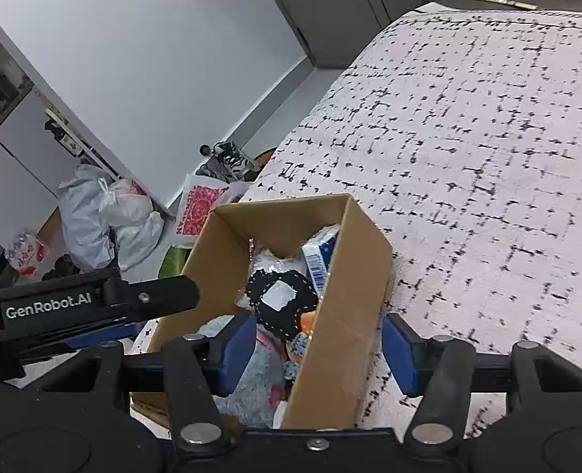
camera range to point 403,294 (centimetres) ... 32
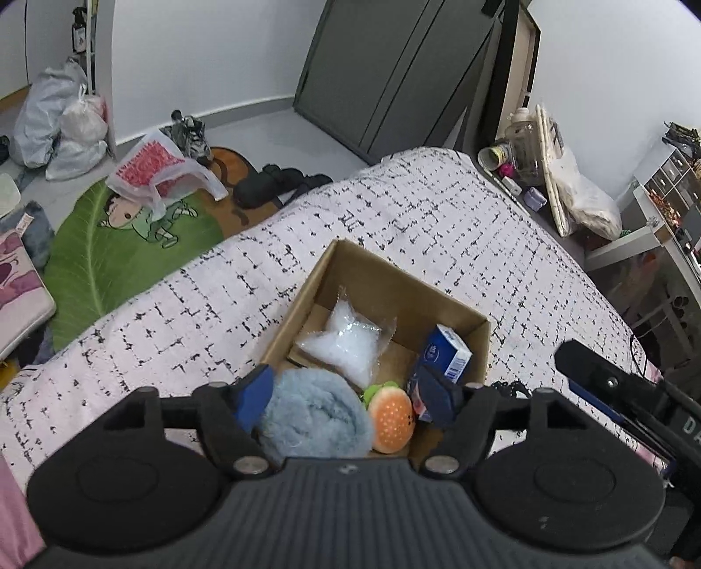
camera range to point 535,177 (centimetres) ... 71
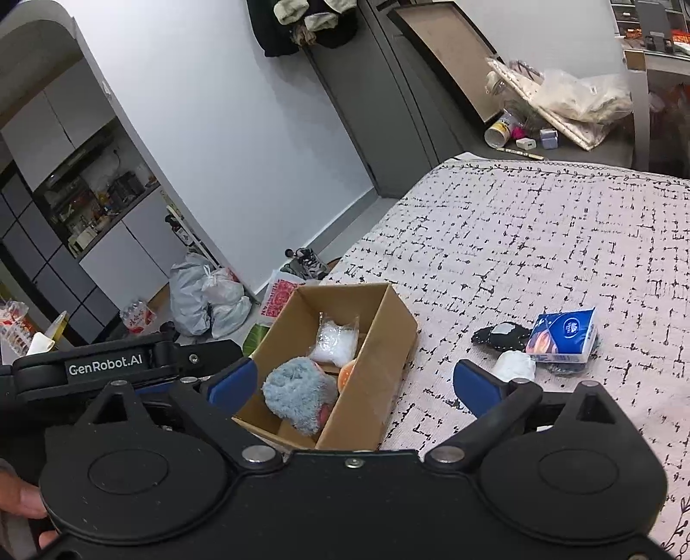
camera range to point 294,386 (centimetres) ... 34
